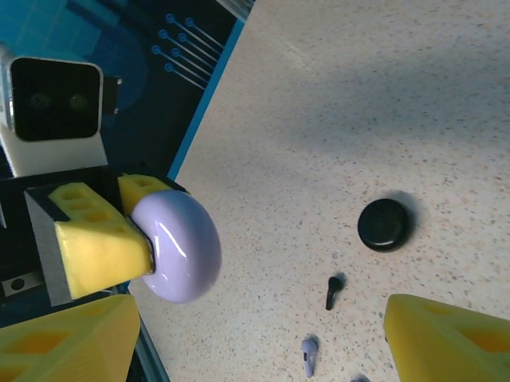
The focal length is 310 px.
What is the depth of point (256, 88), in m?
0.553
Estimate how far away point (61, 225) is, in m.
0.124
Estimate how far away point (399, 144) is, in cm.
30.8
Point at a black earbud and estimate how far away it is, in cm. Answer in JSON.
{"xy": [334, 290], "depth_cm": 29.7}
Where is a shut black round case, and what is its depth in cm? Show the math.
Position in the image: (384, 225)
Edges: (360, 237), (408, 213)
Span in pixels = √((408 - 360)² + (237 - 213)²) = 54 px
Actual span ≈ 4.6 cm
Distance from the camera = focal length · actual span / span in pixels = 310 · 4.6 / 54 = 26.4 cm
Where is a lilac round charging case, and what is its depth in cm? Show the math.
Position in the image: (179, 243)
Edges: (167, 189), (189, 301)
Span in pixels = √((189 - 167)² + (301 - 189)²) = 114 px
Actual span ≈ 4.7 cm
Distance from the camera = focal length · actual span / span in pixels = 310 · 4.7 / 114 = 12.8 cm
